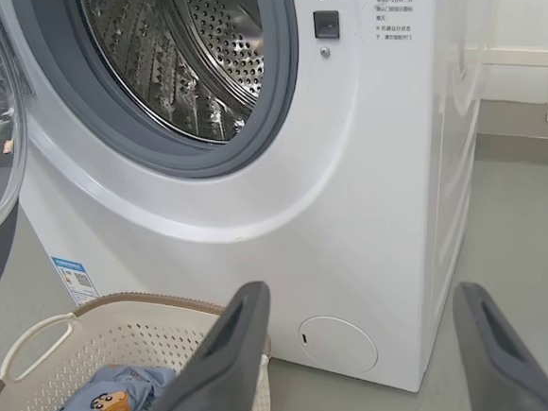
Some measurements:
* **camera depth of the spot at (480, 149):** 1.084 m
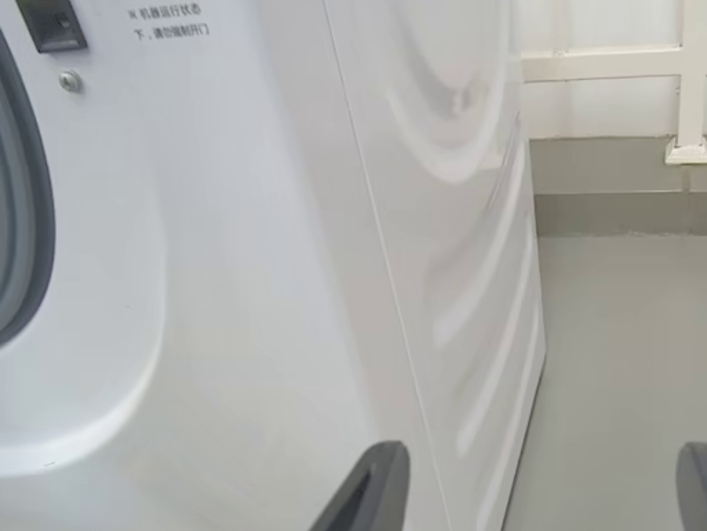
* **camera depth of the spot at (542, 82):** 0.998 m
